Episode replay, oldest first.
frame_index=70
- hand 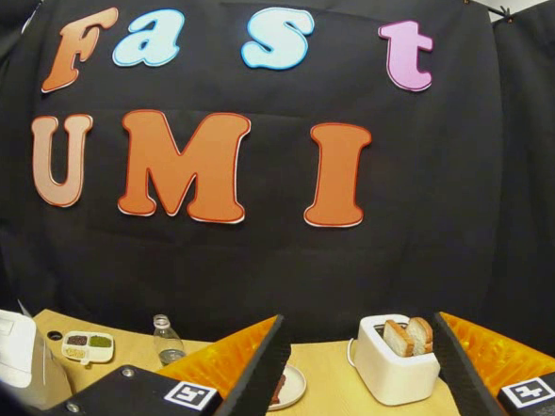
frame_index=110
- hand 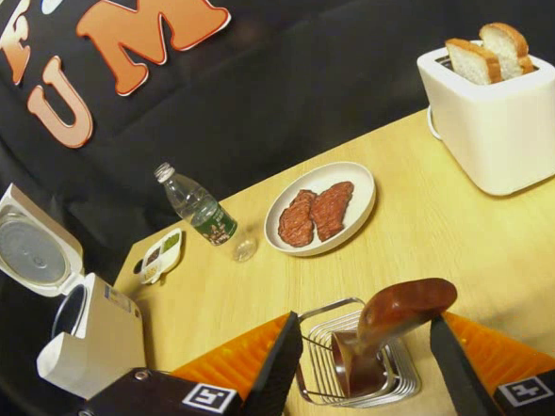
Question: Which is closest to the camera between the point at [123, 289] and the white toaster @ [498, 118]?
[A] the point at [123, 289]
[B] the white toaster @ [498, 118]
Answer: [B] the white toaster @ [498, 118]

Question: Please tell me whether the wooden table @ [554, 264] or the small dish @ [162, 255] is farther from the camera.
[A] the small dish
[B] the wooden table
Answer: [A] the small dish

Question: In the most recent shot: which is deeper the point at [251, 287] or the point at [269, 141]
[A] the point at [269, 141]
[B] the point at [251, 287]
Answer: [A] the point at [269, 141]

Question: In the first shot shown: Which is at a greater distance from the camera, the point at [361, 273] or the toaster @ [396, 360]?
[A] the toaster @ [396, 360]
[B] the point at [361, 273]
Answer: [B] the point at [361, 273]

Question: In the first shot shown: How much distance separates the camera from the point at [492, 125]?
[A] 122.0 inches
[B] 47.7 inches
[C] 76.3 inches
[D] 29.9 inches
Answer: [D] 29.9 inches

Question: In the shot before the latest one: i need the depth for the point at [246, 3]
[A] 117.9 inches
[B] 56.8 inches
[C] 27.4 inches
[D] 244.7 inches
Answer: [C] 27.4 inches

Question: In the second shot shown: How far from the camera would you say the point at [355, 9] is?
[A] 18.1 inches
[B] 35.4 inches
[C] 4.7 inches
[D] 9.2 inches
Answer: [A] 18.1 inches

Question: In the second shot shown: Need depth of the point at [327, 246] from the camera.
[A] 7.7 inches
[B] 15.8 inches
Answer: [B] 15.8 inches

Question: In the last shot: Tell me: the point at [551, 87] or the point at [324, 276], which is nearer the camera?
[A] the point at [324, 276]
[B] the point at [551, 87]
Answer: [B] the point at [551, 87]

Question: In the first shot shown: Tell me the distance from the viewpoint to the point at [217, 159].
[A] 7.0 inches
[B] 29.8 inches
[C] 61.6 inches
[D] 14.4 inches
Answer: [B] 29.8 inches

